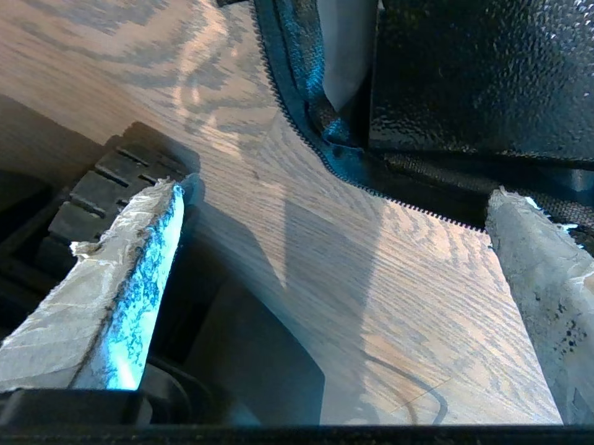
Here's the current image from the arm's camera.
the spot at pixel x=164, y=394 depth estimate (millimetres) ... 205
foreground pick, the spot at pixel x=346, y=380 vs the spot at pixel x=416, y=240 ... spot at pixel x=416, y=240
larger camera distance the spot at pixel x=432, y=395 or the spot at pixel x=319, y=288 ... spot at pixel x=432, y=395
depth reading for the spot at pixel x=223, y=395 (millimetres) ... 213
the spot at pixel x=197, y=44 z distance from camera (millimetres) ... 275
